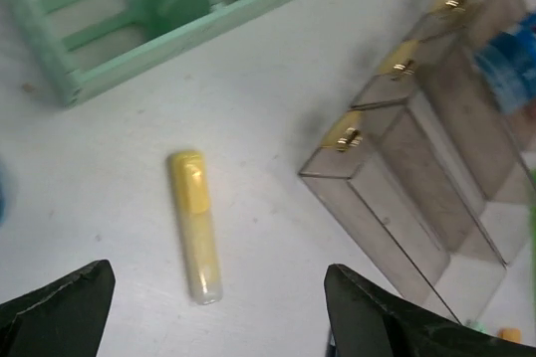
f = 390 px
<question>What distance lies between the blue canister @ <516, 63> and the tips of the gripper? I need it in centimetres.</question>
<answer>32.6 cm</answer>
